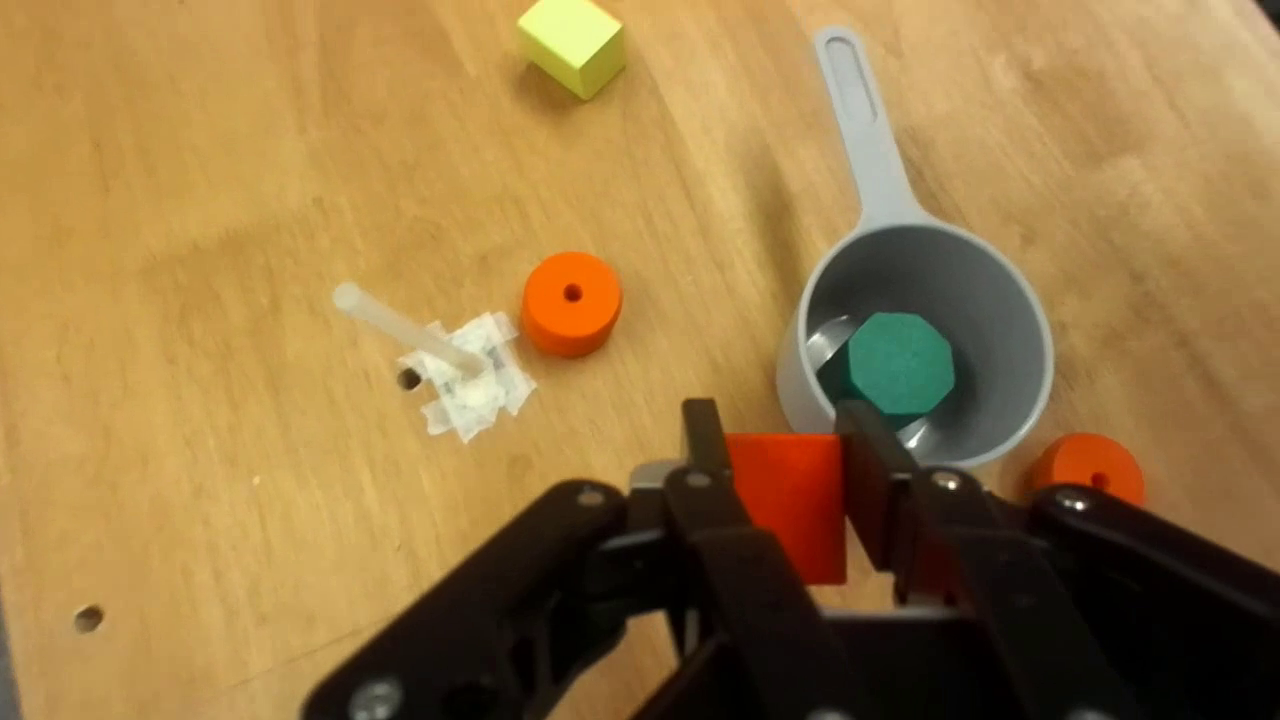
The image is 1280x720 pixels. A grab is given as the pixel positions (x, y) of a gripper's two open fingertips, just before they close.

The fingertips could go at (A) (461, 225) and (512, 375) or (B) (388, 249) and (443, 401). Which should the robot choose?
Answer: B

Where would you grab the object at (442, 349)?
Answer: [[397, 282], [427, 366]]

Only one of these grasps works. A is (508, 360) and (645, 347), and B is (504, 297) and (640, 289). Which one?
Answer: B

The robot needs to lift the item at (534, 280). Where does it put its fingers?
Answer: [[511, 255], [637, 369]]

